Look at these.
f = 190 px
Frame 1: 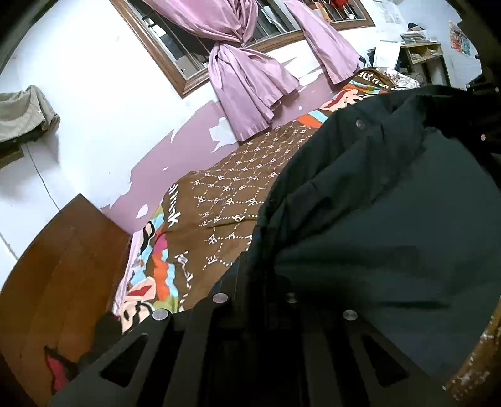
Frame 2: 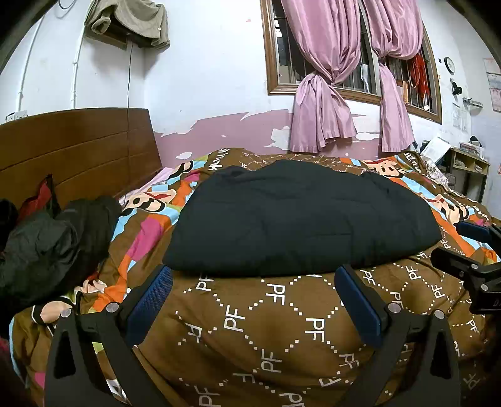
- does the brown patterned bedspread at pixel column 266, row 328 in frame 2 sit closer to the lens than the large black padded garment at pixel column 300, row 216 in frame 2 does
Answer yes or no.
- yes
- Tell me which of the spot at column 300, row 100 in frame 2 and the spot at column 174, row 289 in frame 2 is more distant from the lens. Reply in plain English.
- The spot at column 300, row 100 in frame 2 is the more distant one.
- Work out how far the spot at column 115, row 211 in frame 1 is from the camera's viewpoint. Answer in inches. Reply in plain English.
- Looks like 40.3 inches.
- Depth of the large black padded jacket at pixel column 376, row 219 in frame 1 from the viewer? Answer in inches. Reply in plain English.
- Somewhere near 4.2 inches.
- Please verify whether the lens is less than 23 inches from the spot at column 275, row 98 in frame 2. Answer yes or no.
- no
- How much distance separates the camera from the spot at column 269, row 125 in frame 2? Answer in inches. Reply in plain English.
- Estimated at 47.9 inches.
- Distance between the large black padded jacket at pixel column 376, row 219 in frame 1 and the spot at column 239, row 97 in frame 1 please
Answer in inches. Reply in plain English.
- About 39.9 inches.
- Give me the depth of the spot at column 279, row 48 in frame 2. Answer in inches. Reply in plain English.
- It's about 39.9 inches away.
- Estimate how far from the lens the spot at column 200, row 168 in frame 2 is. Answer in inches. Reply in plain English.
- 39.0 inches or so.
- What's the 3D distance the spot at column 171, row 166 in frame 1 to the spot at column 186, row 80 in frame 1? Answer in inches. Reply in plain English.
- roughly 20.1 inches
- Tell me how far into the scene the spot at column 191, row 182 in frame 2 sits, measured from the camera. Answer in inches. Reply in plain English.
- About 33.5 inches.
